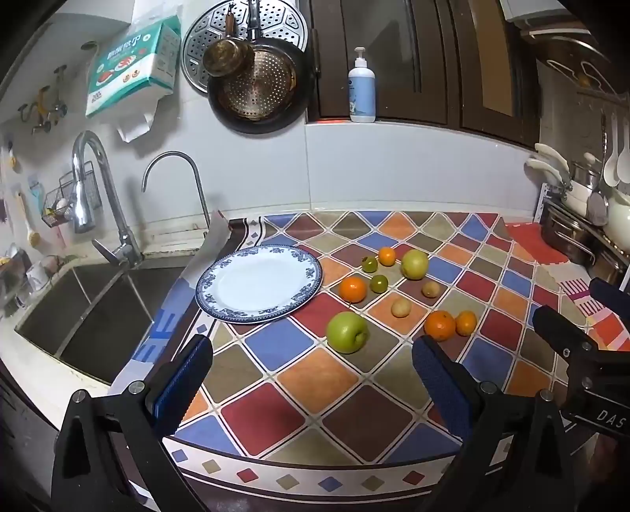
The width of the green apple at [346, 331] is 1.9in.
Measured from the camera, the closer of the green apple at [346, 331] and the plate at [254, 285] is the green apple.
